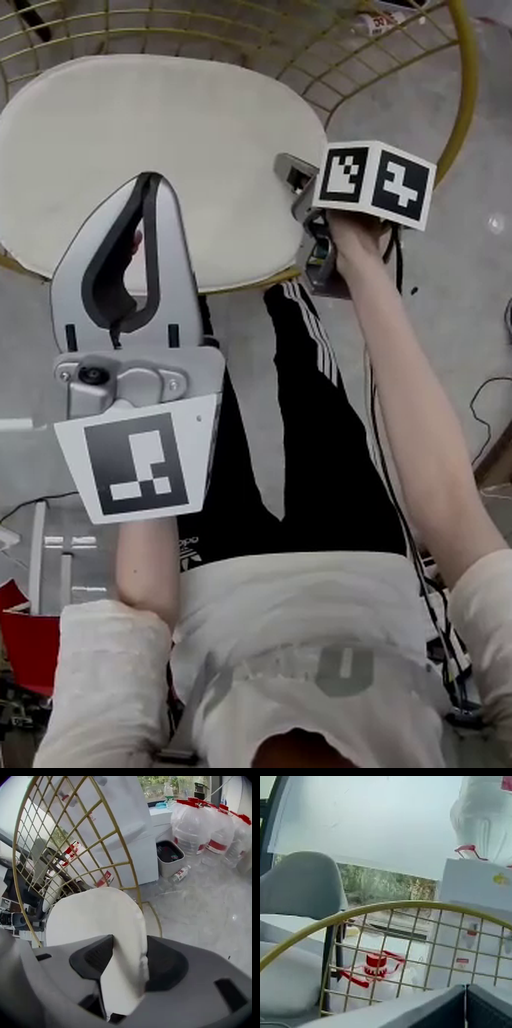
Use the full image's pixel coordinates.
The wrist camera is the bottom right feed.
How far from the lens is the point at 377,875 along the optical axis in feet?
3.958

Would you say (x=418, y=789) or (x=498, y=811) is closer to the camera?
(x=498, y=811)

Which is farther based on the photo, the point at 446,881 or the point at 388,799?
the point at 388,799

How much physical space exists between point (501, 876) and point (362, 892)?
100.7 cm

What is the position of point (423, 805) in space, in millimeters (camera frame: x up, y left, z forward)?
(607, -197, 1024)

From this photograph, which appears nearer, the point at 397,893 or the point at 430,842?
the point at 430,842

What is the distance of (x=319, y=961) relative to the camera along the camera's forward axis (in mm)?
634

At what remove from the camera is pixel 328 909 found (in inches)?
28.79

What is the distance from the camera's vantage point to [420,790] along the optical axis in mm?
1017

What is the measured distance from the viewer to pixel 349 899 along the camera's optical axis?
1.293m

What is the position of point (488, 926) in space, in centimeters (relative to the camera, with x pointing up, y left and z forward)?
(-6.3, -23.8, 37.1)

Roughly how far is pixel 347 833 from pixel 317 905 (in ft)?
2.085

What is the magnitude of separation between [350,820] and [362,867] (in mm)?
328

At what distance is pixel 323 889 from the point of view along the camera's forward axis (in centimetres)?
74.1

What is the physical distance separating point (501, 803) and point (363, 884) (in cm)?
100.2

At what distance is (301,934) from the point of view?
0.265 m

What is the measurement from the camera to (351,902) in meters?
1.290

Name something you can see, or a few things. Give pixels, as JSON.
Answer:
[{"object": "grey chair", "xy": [262, 979]}]
